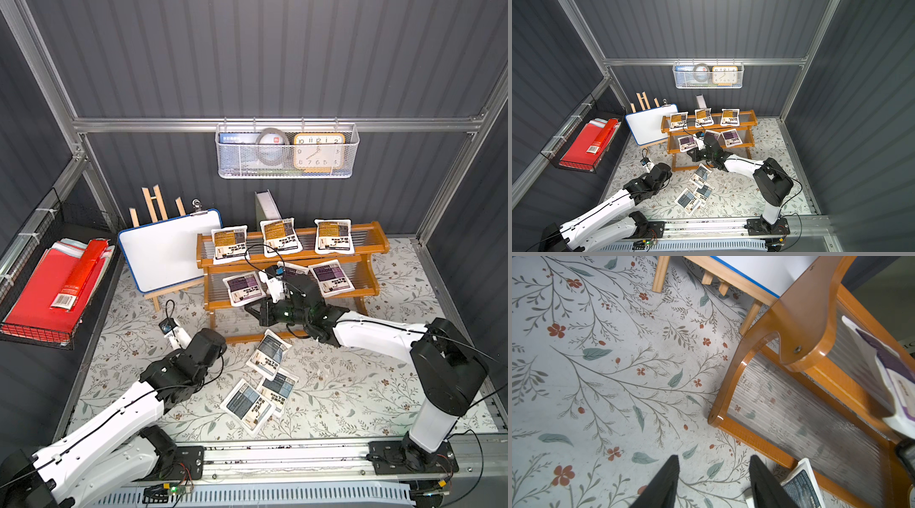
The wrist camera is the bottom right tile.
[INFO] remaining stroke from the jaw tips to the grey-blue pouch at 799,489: 59 mm
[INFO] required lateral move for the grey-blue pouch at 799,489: Right
